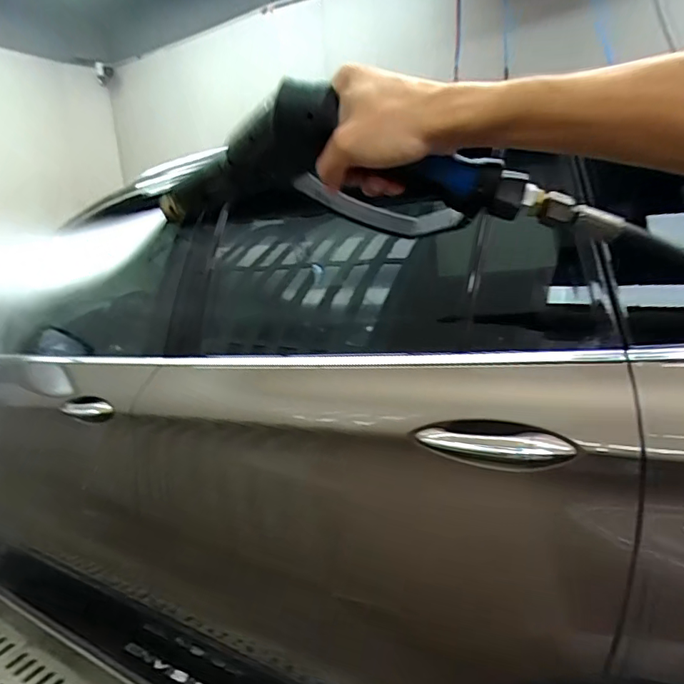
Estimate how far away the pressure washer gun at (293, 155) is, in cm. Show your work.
Edges: (162, 194), (513, 217)
Physical size ~ 32.4 cm
Size in pixels = sqrt((513 - 162)**2 + (217 - 194)**2) = 352 px
Focal length ~ 490 px
Depth = focal length * physical size / size in pixels = 490 * 32.4 / 352 = 45.1 cm
